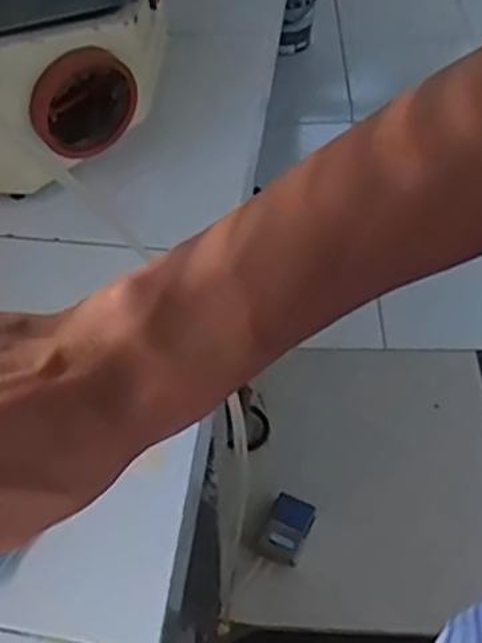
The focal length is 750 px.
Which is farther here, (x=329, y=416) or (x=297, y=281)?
(x=329, y=416)

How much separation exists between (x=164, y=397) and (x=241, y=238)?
2.42 inches

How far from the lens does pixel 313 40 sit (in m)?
2.358

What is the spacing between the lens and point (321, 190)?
269mm

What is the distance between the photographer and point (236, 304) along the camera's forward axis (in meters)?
0.259

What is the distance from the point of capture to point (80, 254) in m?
0.801

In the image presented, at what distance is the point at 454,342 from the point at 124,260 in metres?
1.030

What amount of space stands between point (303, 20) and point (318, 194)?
225.3 cm

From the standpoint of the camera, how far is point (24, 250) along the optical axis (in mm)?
803

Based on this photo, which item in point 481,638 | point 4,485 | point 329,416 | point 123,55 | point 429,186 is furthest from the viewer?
point 329,416

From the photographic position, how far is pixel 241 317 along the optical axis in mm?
259

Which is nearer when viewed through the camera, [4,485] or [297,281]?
[4,485]

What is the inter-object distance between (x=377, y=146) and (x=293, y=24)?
2.230m

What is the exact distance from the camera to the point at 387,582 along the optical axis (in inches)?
56.88

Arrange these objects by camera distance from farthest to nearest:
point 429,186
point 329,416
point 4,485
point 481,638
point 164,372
1. point 329,416
2. point 481,638
3. point 429,186
4. point 164,372
5. point 4,485

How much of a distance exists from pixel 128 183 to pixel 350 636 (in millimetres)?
901

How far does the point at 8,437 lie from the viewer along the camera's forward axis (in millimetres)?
218

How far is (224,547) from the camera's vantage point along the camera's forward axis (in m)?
1.379

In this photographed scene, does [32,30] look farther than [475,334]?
No

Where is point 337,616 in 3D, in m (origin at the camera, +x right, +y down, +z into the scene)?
(0.169, 0.531, 1.383)

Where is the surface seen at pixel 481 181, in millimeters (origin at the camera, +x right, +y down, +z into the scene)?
(86, -51, 283)

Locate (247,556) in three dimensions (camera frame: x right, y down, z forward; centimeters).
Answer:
(0.9, 43.0, 138.5)

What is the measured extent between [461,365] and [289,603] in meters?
0.621
